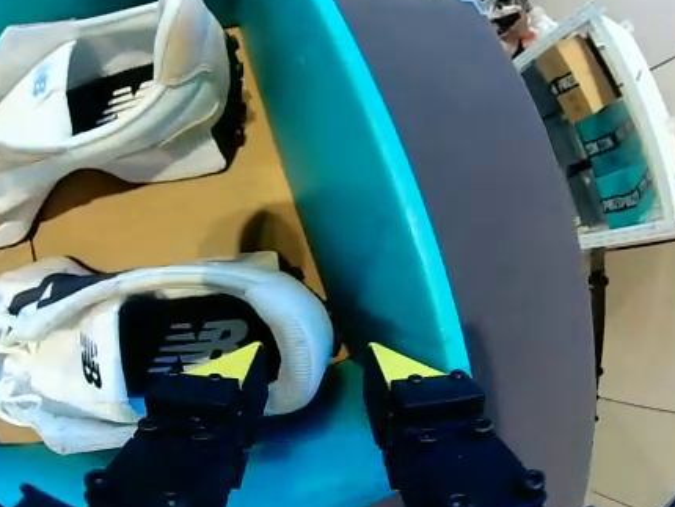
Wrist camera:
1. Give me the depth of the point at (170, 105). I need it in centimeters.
12.6 centimeters
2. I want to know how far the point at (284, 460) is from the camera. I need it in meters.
0.123 meters
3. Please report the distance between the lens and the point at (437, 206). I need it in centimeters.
27.3 centimeters
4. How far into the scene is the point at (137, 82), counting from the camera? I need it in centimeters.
15.8 centimeters
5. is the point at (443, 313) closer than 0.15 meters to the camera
yes
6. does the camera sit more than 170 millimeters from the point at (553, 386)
yes
